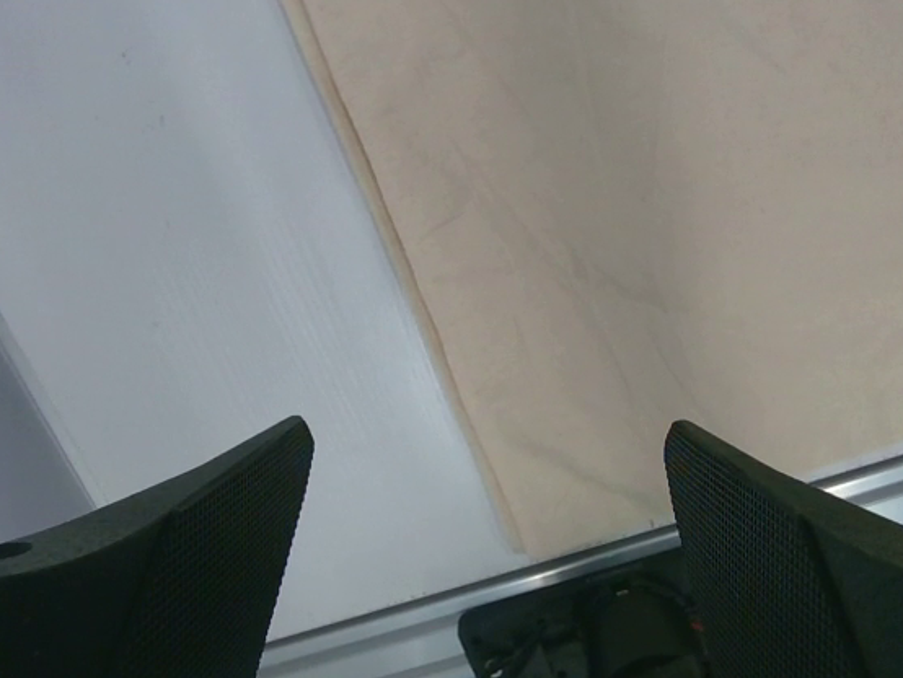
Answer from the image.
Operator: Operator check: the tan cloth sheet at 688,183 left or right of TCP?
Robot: Right
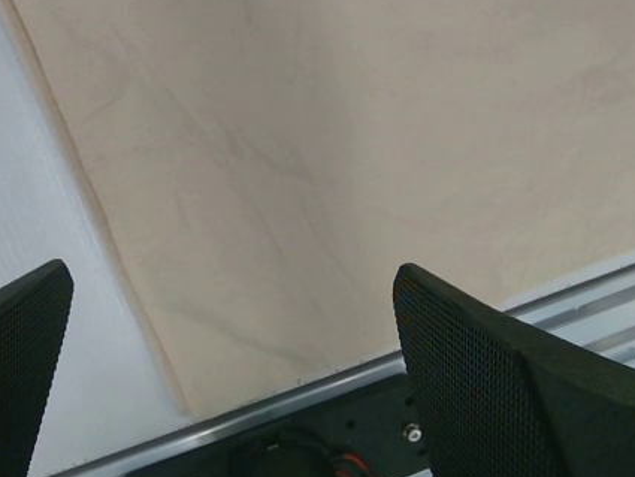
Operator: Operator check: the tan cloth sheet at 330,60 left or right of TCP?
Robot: Right
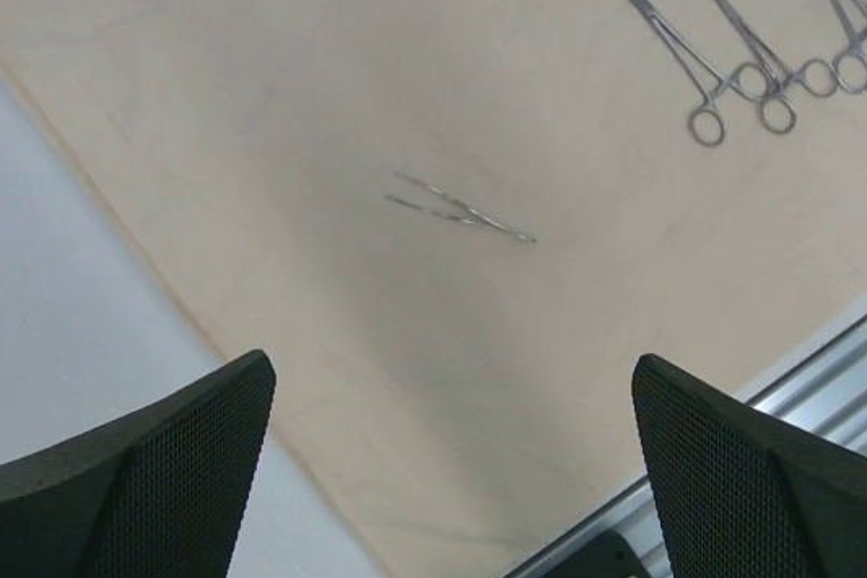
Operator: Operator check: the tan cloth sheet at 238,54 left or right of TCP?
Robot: Left
